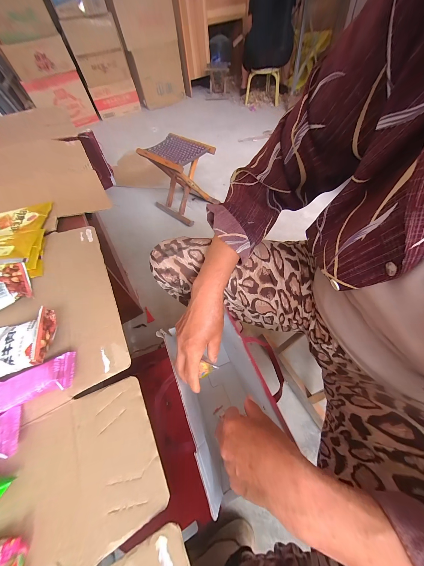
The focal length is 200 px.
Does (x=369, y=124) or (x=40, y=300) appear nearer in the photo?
(x=369, y=124)

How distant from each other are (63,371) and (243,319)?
1.133 ft

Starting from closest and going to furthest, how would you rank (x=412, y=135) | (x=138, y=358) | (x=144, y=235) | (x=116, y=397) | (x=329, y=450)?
(x=412, y=135), (x=116, y=397), (x=329, y=450), (x=138, y=358), (x=144, y=235)

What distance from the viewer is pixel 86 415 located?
0.767ft

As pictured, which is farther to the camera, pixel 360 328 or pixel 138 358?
pixel 138 358

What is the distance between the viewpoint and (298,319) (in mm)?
396

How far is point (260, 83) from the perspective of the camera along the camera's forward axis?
1760mm

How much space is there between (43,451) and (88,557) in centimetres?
10.1

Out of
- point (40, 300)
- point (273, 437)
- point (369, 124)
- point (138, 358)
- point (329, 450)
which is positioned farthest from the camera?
point (138, 358)

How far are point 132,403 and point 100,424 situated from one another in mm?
37

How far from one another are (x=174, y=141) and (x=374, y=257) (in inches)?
43.92

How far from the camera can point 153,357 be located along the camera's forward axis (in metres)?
0.592

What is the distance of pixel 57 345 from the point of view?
275 mm

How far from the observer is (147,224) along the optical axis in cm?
115.1

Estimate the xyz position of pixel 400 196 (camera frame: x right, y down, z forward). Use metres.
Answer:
(0.156, -0.072, 0.158)

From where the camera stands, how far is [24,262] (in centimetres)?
34.4

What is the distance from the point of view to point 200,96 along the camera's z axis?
2072mm

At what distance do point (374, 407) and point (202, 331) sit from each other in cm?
26.8

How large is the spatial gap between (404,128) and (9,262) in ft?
1.748

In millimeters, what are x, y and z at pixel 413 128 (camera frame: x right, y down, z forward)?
(147, -112, 137)

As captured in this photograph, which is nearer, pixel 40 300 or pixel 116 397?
pixel 116 397

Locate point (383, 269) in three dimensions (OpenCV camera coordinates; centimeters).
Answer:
(17.1, -1.3, 19.2)

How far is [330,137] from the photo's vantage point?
20.3 centimetres
